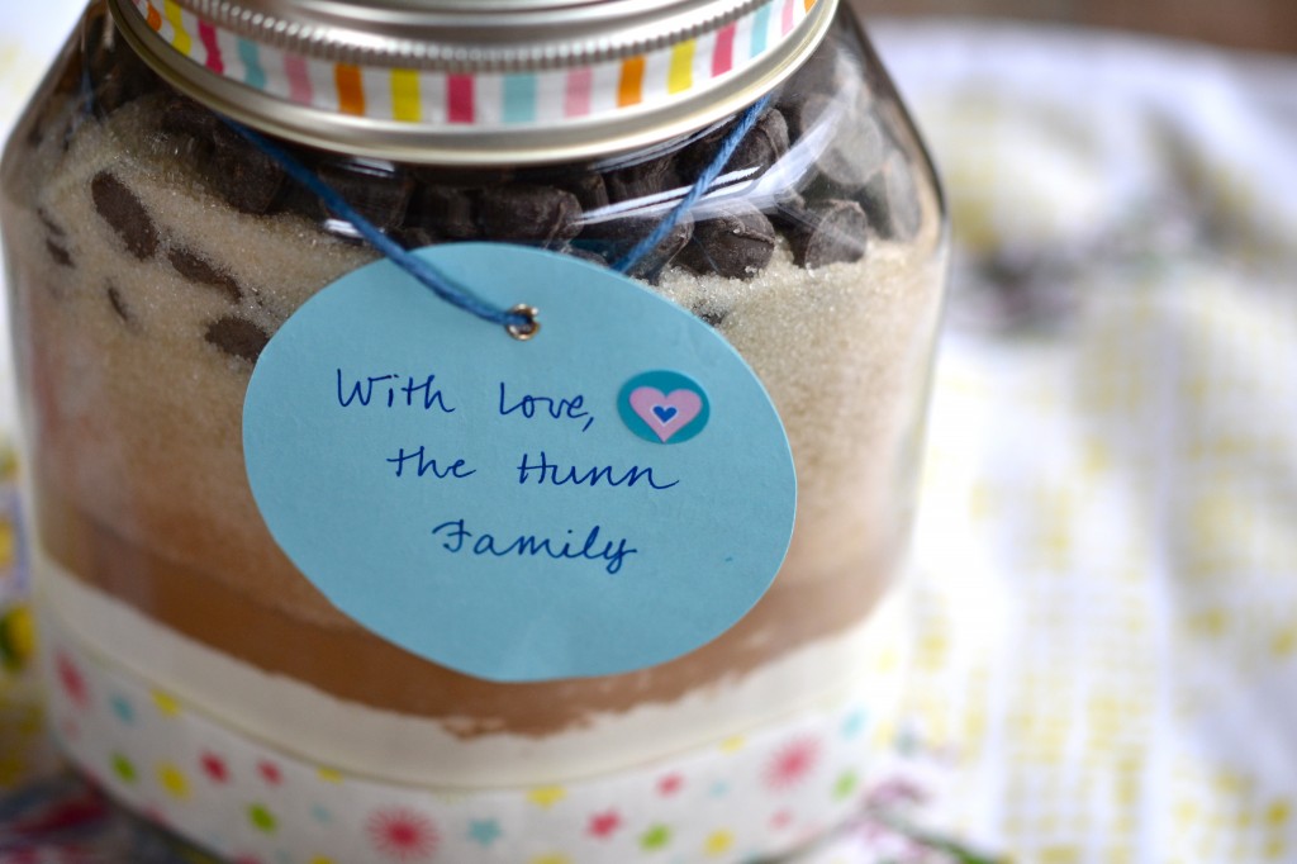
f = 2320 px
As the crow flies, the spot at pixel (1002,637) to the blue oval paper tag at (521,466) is 5.2 inches.
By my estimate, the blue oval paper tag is 10.3 inches from the camera.
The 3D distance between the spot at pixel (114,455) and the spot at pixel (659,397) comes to 2.8 inches.
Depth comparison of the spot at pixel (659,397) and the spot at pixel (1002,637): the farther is the spot at pixel (1002,637).
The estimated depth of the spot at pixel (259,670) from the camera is 11.3 inches.
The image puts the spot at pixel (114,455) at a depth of 11.1 inches.
